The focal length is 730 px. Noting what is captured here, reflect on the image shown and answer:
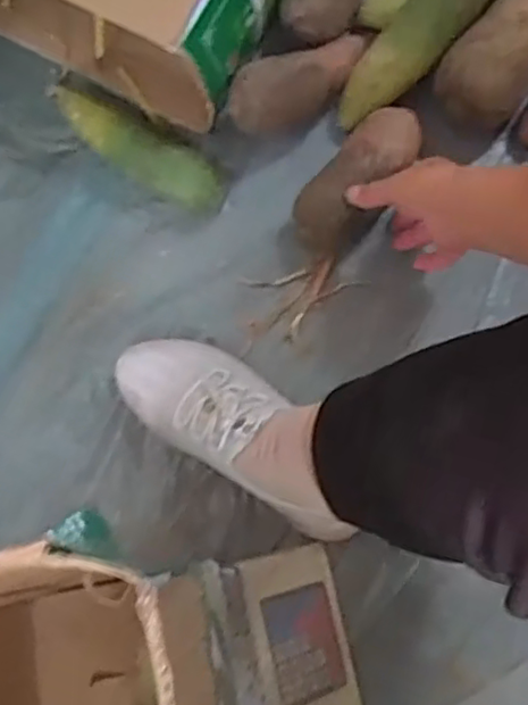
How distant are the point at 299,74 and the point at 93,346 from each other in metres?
0.303

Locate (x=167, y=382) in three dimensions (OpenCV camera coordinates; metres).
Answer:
(-0.079, 0.025, 0.596)

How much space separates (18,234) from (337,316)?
30.6 cm

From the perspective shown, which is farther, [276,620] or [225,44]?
[225,44]

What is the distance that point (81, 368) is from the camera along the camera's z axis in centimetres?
64.6

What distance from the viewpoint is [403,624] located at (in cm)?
59.5

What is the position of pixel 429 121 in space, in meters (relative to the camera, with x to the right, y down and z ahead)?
(0.159, -0.222, 0.700)

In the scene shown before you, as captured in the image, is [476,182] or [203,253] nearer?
[476,182]

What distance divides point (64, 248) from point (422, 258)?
32.7cm

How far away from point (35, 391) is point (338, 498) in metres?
0.330

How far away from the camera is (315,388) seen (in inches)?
25.18

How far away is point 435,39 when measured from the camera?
2.096ft

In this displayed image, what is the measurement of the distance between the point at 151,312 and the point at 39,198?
15.7 cm

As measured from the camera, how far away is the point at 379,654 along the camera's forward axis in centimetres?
59.0

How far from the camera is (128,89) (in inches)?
27.93

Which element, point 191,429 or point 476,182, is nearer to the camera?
point 476,182

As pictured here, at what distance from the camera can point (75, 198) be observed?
67.8 centimetres

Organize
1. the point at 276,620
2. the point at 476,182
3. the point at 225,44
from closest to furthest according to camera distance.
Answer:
the point at 476,182 → the point at 276,620 → the point at 225,44

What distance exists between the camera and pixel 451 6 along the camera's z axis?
624 mm

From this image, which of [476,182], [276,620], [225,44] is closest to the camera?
[476,182]

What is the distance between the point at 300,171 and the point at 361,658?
17.15 inches

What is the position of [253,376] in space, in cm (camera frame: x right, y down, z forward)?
(-0.9, 2.1, 62.1)

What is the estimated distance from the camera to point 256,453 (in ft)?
1.735
